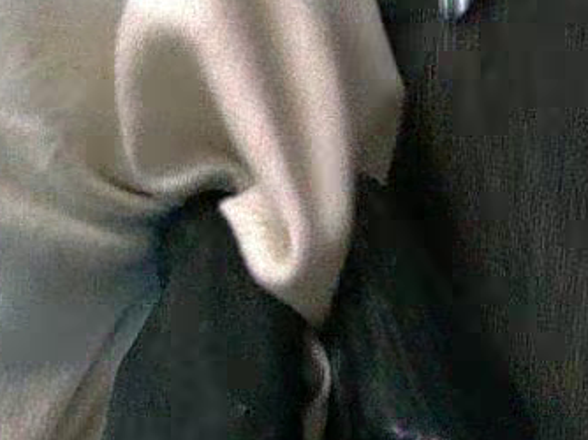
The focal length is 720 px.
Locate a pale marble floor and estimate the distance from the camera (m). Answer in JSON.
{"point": null, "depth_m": null}
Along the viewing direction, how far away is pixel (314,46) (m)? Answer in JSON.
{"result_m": 0.069}
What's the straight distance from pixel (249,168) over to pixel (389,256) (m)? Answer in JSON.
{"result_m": 0.016}
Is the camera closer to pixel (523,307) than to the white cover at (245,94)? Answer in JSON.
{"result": false}
